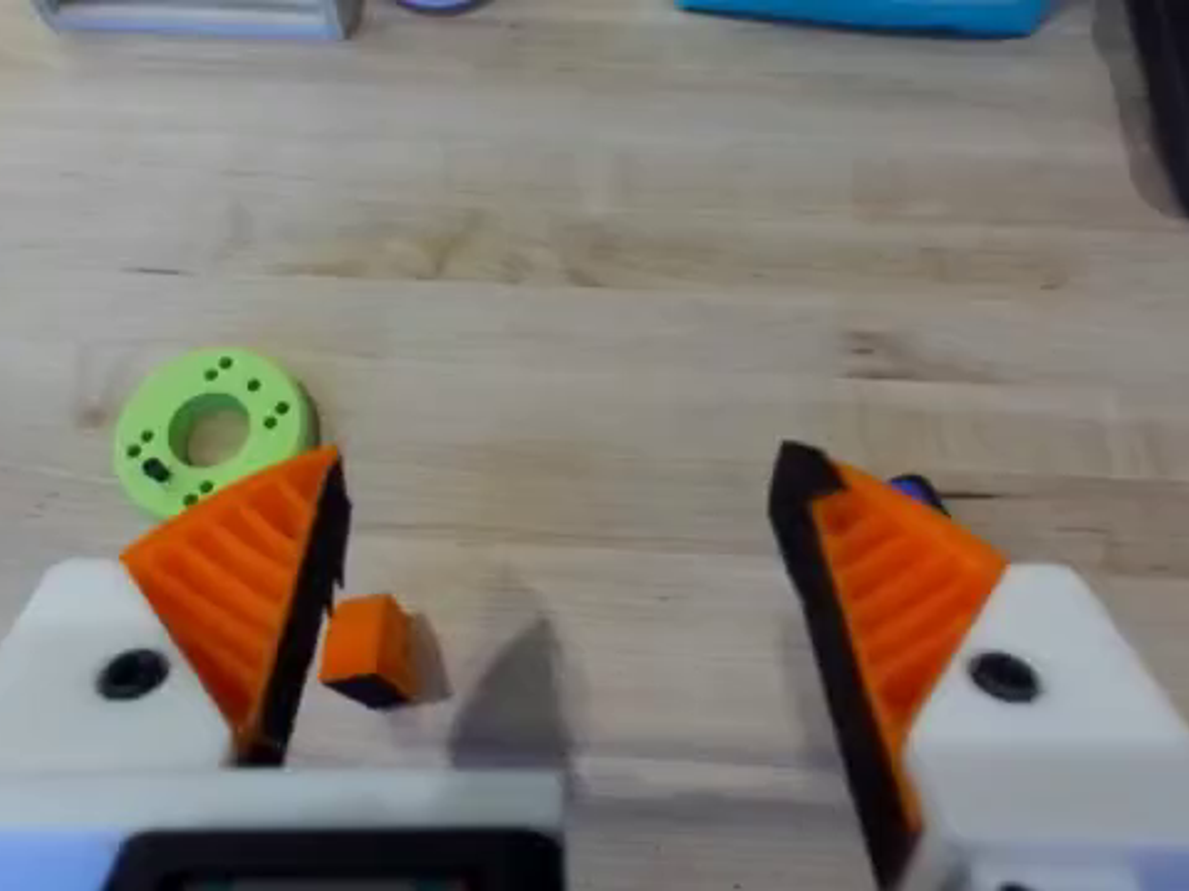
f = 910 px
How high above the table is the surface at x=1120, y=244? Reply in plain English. Its height is 0.0 cm.
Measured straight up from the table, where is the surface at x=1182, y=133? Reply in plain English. It's 2.7 cm up.
